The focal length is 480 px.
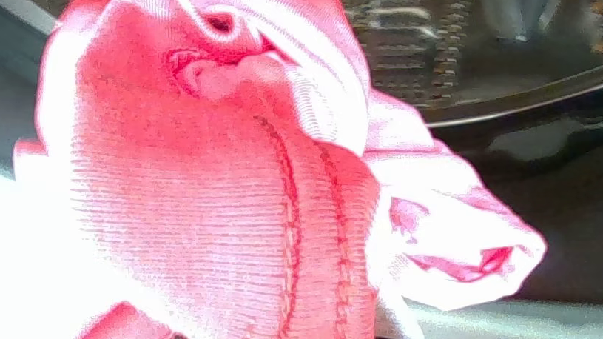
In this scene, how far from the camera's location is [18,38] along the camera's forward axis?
0.892 ft

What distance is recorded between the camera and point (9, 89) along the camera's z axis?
0.26 metres

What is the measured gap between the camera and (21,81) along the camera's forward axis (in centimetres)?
26.9

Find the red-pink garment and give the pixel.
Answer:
[235, 213]

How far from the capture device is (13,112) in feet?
0.86
